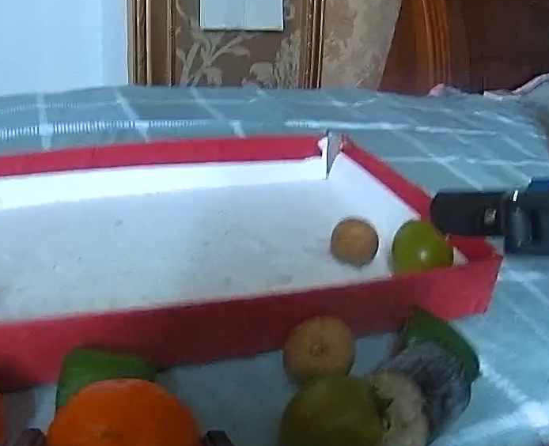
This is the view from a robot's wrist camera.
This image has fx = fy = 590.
camera to point (x=415, y=130) distance pls
Measure in centimetres. -> 64.8
What's the z-distance of point (x=441, y=293) from the camera? Measure in centimetres. -> 27.2
Work out how far point (x=493, y=343) is from the camera's viewpoint. Measure in centimetres. -> 27.6
What's the camera's distance to point (x=228, y=190)? Measure in centimetres. -> 39.7
how far away is point (x=493, y=343) from point (x=415, y=130)
Measure in centimetres. -> 40.8
which one closer to camera, point (x=547, y=208) or point (x=494, y=49)? -> point (x=547, y=208)
Depth to point (x=417, y=57), please. Measure in centimetres. -> 120.0
How far from point (x=441, y=293) is point (x=228, y=190)? Measure in centimetres. -> 17.5
